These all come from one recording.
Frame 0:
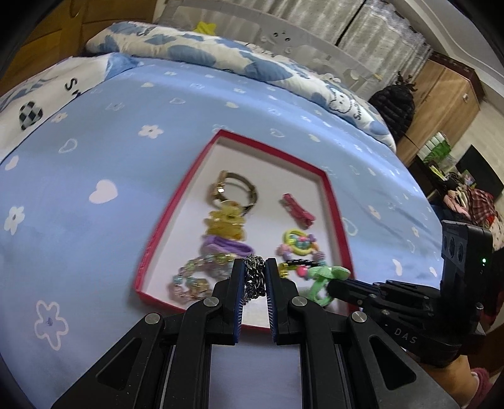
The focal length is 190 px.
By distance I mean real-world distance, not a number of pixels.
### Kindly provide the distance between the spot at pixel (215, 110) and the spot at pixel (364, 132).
1012 mm

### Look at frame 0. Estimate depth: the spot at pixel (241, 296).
85 mm

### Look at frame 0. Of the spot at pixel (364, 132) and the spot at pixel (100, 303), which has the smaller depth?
the spot at pixel (100, 303)

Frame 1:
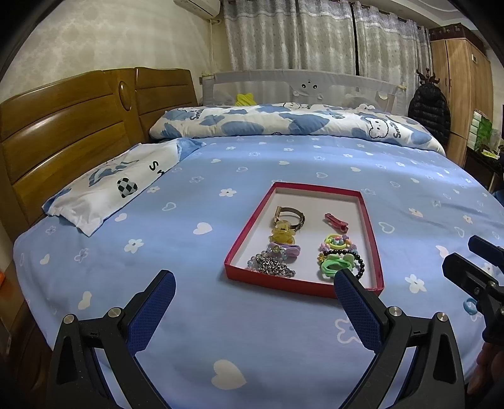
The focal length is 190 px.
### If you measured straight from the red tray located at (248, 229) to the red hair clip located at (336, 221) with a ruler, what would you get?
166 mm

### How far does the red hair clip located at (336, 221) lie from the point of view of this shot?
347 mm

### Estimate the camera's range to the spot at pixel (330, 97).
1369 mm

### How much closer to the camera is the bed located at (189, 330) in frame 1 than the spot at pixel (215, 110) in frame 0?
204 mm

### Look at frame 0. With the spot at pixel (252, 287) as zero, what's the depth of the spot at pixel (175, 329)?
-53 mm

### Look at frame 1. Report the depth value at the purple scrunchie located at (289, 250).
281 mm

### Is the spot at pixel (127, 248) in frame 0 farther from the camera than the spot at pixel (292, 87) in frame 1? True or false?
false

